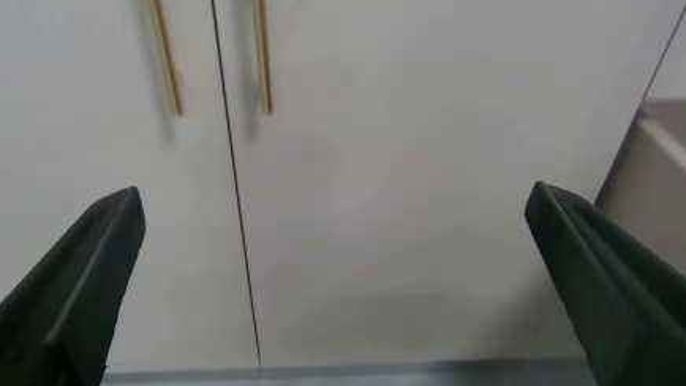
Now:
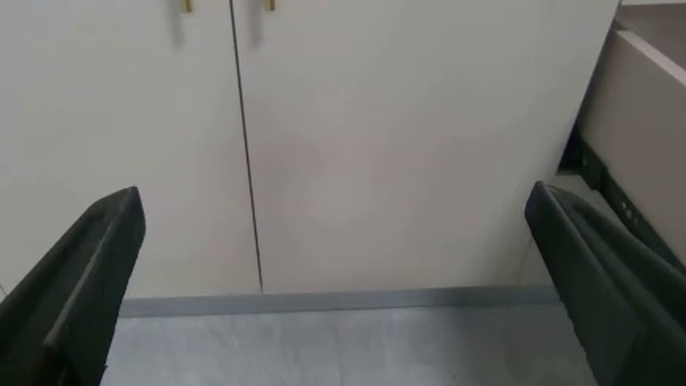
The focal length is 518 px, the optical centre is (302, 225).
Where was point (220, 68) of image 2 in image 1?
[214, 162]
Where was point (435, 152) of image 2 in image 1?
[443, 238]
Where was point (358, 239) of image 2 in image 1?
[360, 317]
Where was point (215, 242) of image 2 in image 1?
[210, 321]
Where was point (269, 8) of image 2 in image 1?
[266, 109]
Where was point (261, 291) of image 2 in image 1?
[258, 364]
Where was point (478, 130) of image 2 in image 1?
[489, 217]
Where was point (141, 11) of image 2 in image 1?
[128, 109]
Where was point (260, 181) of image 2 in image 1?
[257, 265]
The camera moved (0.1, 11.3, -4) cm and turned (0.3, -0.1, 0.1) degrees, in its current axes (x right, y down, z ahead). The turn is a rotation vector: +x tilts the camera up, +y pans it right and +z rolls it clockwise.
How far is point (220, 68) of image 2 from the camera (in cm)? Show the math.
Match in image 1: (214, 162)
Lens distortion: small
Corrected for the turn = (214, 162) rotated by (-0.3, 0.1, -0.1) degrees = (215, 165)
Parallax in y = 165 - 68 = 97 px
Pixels from centre = 165 - 225 = -60 px
Depth = (focal length * move down - pixels from centre * move ahead) / parallax = (518 * 11.3 - (-60) * (-4)) / 97 = (5853.4 - 240) / 97 = 5613.4 / 97 = 57.9 cm
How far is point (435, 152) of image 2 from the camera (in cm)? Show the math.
Match in image 1: (443, 238)
Lens distortion: small
Corrected for the turn = (443, 238) rotated by (-0.3, 0.1, -0.1) degrees = (444, 240)
Parallax in y = 240 - 152 = 88 px
Pixels from centre = 240 - 225 = 15 px
Depth = (focal length * move down - pixels from centre * move ahead) / parallax = (518 * 11.3 - 15 * (-4)) / 88 = (5853.4 - (-60)) / 88 = 5913.4 / 88 = 67.2 cm
